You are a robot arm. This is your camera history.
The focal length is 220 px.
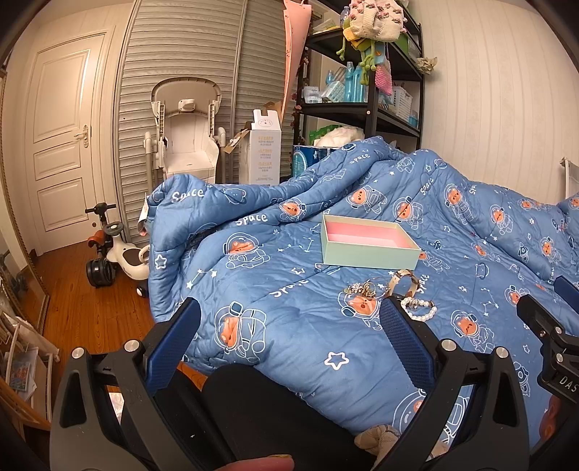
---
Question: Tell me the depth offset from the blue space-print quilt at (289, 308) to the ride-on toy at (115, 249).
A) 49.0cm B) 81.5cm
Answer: B

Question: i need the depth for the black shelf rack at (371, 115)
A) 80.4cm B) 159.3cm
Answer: A

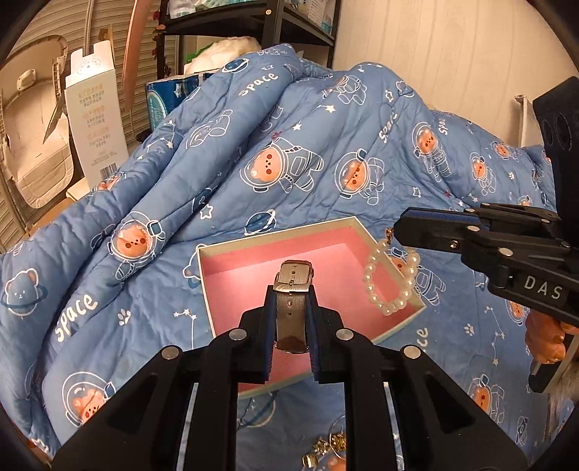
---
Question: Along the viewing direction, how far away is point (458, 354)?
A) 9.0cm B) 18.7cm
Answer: B

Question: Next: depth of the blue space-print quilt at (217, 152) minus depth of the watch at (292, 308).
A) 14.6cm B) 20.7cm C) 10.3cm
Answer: A

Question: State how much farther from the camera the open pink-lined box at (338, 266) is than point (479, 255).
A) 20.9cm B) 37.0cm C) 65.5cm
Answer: A

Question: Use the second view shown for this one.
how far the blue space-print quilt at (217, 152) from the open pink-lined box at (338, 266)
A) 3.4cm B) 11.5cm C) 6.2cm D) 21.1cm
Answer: D

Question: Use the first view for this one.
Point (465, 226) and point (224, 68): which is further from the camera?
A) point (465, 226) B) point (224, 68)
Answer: B

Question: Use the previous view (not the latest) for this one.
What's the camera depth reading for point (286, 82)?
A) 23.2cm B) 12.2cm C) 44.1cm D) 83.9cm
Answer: D

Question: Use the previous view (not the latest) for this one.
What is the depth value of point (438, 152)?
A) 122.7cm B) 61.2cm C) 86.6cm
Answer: A

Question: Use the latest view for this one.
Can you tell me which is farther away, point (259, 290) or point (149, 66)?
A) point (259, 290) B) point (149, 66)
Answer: B

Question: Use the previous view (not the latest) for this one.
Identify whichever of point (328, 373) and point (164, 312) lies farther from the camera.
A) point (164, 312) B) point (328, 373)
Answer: A

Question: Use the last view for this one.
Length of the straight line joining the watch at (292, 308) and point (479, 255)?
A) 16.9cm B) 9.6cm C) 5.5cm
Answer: B

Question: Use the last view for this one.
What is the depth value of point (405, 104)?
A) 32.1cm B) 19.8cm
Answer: A

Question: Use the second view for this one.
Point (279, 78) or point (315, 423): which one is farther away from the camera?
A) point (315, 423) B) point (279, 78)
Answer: B

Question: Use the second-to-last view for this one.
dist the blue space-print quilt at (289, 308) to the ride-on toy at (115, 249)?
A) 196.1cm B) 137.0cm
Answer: B

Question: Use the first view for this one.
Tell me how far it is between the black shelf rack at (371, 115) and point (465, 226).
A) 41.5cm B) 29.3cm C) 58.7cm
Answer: C

